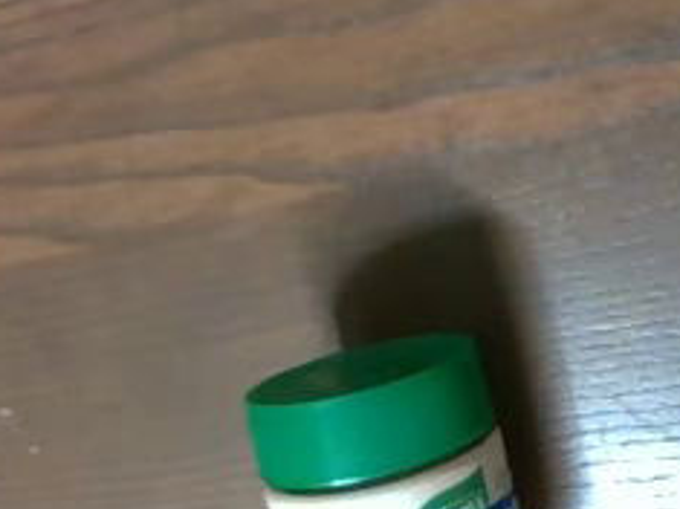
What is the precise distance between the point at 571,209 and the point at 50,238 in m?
0.18

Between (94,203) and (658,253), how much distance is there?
0.622 ft

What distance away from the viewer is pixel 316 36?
0.945 feet

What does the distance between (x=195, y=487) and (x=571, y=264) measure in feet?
0.52

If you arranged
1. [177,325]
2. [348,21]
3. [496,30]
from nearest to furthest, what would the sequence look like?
[496,30] < [348,21] < [177,325]

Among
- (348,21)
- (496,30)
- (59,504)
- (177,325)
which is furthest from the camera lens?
(59,504)

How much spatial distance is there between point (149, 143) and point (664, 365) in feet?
0.59

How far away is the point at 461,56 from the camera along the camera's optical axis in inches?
10.56

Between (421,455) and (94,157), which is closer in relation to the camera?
(421,455)

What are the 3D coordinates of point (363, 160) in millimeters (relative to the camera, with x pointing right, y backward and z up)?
(8, -288, 28)

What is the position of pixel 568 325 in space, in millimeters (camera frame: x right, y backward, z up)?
(67, -267, -21)

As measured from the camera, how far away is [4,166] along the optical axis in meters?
0.35

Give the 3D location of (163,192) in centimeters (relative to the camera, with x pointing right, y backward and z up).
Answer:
(-5.5, -32.3, 2.0)

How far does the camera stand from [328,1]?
11.20 inches

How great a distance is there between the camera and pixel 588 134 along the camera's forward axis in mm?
255

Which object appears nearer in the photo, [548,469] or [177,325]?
[548,469]

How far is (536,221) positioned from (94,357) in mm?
169

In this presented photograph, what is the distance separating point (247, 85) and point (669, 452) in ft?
0.56

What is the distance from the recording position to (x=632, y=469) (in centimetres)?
26.6

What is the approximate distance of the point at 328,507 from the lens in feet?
0.77

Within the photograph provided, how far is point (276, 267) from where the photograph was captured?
309mm

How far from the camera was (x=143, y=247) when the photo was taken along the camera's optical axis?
13.04 inches

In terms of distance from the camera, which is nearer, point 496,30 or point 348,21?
point 496,30
